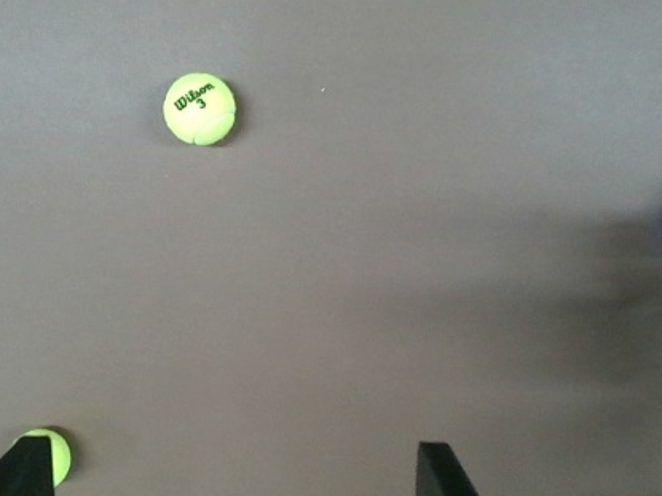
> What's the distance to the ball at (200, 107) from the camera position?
~57.4 cm
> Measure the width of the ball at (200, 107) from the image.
~6.7 cm
